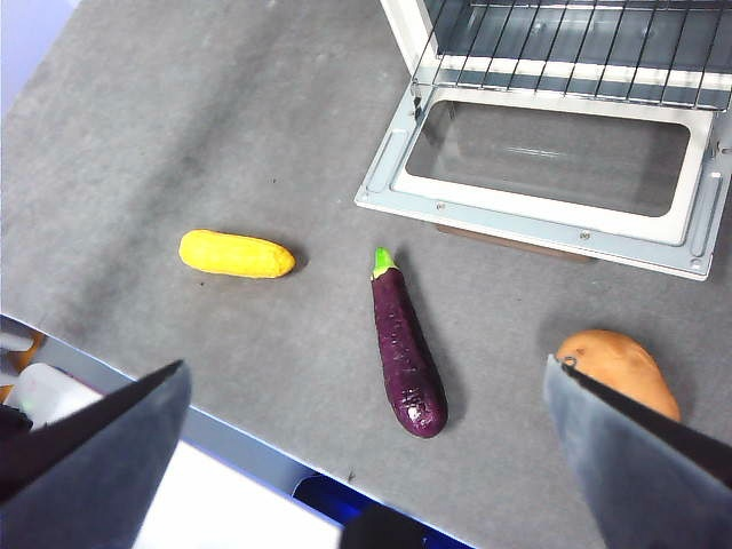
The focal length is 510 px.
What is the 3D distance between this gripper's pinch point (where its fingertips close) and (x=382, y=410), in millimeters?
326

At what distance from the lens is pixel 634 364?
13.58 inches

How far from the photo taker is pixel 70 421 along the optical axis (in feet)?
0.308

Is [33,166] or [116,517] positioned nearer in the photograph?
[116,517]

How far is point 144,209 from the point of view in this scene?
2.080 ft

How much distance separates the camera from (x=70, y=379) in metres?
0.573

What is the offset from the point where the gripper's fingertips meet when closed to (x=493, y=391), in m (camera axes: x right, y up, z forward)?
(0.097, -0.071, 0.287)

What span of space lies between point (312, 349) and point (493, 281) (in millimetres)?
179

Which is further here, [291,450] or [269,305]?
[269,305]

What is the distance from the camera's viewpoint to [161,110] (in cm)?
69.2

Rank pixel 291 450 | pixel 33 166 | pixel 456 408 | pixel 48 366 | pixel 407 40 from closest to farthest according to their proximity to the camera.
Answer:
pixel 456 408 < pixel 291 450 < pixel 407 40 < pixel 48 366 < pixel 33 166

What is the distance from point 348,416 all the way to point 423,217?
0.188 m

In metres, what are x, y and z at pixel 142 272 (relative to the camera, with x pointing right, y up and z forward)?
(-0.268, 0.000, 0.597)

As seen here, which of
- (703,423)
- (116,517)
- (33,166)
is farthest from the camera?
(33,166)

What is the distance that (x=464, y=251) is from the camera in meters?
0.475

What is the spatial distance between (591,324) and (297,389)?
26.3cm

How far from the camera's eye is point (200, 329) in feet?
1.773

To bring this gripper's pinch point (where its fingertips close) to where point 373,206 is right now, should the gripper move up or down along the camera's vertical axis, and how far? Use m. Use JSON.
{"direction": "up", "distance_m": 0.088}

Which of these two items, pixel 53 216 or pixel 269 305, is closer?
pixel 269 305

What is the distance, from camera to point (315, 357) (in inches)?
19.13

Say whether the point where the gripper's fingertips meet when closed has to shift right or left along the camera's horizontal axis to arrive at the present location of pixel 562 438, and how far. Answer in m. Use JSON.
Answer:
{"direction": "right", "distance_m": 0.045}

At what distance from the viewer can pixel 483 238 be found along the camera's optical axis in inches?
18.62

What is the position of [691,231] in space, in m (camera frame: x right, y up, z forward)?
(0.229, 0.030, 0.376)

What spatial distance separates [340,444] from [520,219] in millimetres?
245

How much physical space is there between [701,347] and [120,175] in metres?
0.664

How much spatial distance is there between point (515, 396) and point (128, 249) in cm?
47.1

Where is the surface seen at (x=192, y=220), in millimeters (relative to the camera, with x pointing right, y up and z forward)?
(-212, 62, 601)
